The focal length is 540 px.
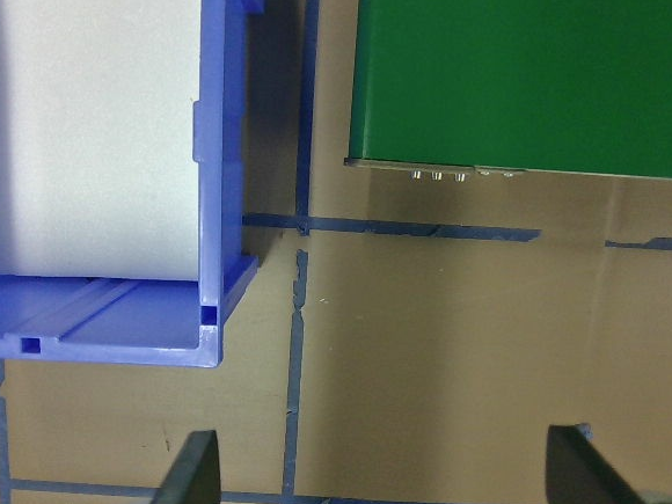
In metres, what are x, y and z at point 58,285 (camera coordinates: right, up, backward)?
(-0.194, -0.023, -0.375)

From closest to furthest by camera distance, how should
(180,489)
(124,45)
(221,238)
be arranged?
(180,489) → (221,238) → (124,45)

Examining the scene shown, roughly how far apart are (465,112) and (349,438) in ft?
0.900

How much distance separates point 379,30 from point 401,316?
0.213 meters

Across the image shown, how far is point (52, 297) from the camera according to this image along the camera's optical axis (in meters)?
0.350

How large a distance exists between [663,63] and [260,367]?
0.351 metres

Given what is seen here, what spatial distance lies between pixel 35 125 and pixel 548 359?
0.419 meters

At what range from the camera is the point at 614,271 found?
0.415m

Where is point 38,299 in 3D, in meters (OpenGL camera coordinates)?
(-0.191, -0.031, -0.346)

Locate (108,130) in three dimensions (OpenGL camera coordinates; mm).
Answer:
(-157, 84, -370)

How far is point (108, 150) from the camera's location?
1.221 ft

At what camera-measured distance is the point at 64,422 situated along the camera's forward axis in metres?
0.444

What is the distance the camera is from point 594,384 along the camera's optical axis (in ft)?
1.418

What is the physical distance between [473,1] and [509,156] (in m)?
0.094

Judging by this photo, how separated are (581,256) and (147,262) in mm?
325

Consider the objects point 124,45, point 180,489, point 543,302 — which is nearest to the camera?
point 180,489

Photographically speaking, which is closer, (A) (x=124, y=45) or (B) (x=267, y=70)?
(A) (x=124, y=45)

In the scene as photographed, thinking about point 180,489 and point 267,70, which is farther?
point 267,70

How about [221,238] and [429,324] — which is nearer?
[221,238]

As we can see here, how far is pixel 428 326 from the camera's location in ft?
1.393

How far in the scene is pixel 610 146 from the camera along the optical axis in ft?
1.083

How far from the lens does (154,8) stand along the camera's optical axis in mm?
357

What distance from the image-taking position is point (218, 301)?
282 millimetres
